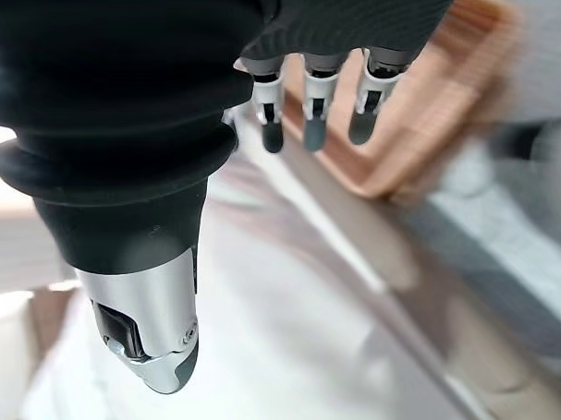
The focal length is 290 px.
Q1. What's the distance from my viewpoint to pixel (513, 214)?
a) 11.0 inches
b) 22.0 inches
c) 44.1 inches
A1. b

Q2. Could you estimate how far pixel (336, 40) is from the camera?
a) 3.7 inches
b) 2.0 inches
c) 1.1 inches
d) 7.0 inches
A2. a

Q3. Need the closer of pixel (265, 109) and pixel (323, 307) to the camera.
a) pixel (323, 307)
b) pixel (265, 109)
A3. b

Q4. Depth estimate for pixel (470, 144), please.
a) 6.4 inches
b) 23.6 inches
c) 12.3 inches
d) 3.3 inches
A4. b

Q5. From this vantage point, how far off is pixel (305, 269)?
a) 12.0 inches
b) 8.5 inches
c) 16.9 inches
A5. c

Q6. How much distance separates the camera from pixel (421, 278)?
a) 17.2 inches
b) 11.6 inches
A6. a

